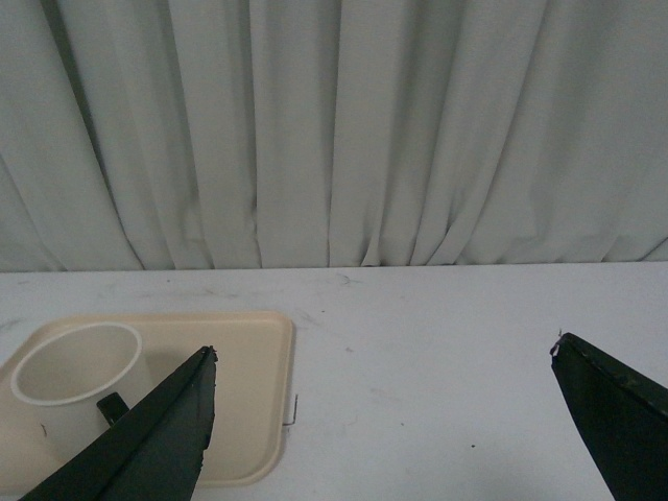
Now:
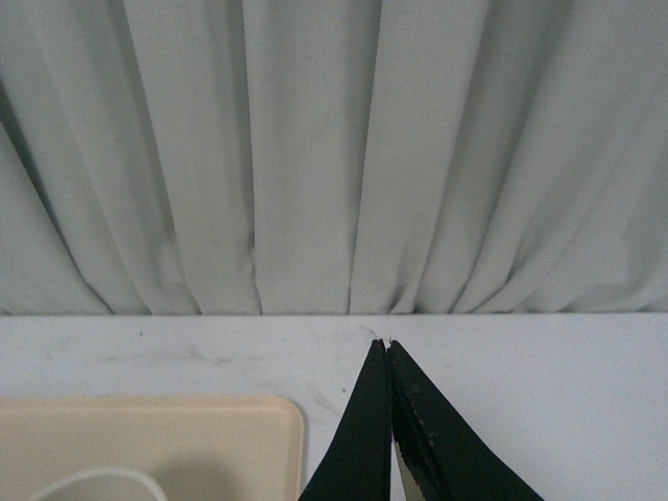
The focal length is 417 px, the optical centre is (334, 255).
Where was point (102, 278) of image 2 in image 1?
[141, 236]
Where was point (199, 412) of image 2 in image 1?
[216, 325]
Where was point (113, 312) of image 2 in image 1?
[145, 268]
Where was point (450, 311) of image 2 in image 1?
[408, 264]
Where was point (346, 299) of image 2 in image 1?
[326, 250]
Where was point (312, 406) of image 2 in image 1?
[299, 321]
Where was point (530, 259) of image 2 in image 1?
[459, 214]
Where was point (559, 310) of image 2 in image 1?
[493, 262]
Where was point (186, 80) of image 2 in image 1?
[212, 84]
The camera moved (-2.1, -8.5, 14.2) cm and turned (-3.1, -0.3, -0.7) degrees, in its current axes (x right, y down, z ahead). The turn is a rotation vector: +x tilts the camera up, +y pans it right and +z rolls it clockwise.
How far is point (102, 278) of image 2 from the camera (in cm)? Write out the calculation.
Same point in image 1: (141, 236)
Lens distortion: small
Corrected for the turn = (141, 236) rotated by (3.1, 0.3, 0.7) degrees = (143, 211)
Parallax in y = 211 - 278 = -67 px
Pixels from centre = 211 - 255 = -44 px
Depth = (focal length · move down - pixels from centre · move ahead) / parallax = (417 · (-8.5) - (-44) · 14.2) / (-67) = (-3544.5 - (-624.8)) / (-67) = -2919.7 / (-67) = 43.6 cm
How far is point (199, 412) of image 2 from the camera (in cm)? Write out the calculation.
Same point in image 1: (216, 325)
Lens distortion: small
Corrected for the turn = (216, 325) rotated by (3.1, 0.3, 0.7) degrees = (219, 300)
Parallax in y = 300 - 412 = -112 px
Pixels from centre = 300 - 255 = 45 px
Depth = (focal length · move down - pixels from centre · move ahead) / parallax = (417 · (-8.5) - 45 · 14.2) / (-112) = (-3544.5 - 639) / (-112) = -4183.5 / (-112) = 37.4 cm
